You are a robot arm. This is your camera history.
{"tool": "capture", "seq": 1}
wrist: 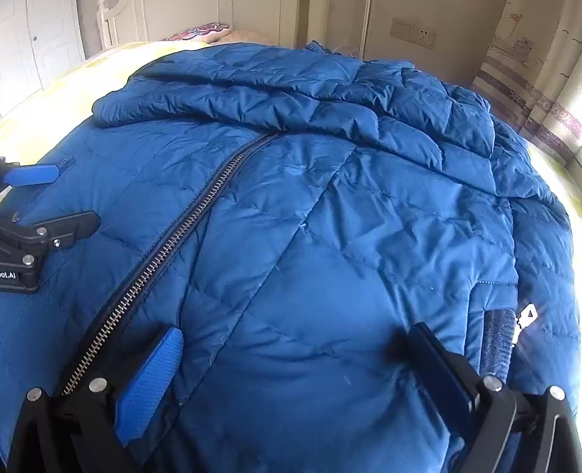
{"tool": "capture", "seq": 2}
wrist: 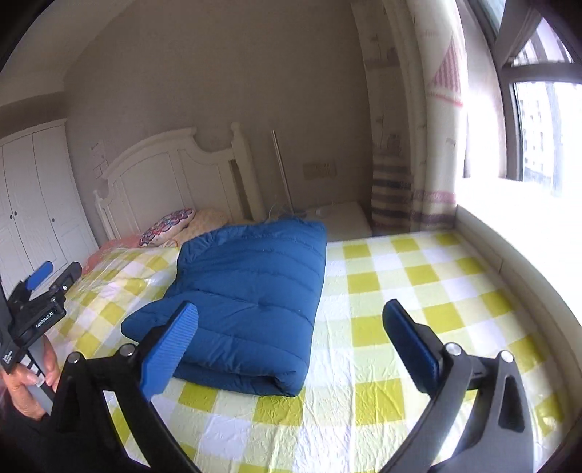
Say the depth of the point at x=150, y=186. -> About 131.1cm from the camera.
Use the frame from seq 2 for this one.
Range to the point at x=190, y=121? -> Around 112.4cm.
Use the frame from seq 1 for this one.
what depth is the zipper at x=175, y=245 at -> The zipper at x=175, y=245 sits about 12.9cm away.
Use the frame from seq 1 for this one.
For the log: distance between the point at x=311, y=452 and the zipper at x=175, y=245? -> They're about 11.2cm apart.
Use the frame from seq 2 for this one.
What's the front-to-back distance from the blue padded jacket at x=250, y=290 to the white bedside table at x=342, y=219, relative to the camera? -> 76.4cm more distance.
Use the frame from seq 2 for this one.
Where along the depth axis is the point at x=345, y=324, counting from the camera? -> I'd say 31.3cm.
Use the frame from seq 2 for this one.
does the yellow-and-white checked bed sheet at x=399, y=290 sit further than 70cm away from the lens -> No.
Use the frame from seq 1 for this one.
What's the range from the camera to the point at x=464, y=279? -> Roughly 12.2cm from the viewpoint.
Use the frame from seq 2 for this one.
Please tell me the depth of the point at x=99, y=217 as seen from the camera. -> 152.1cm from the camera.
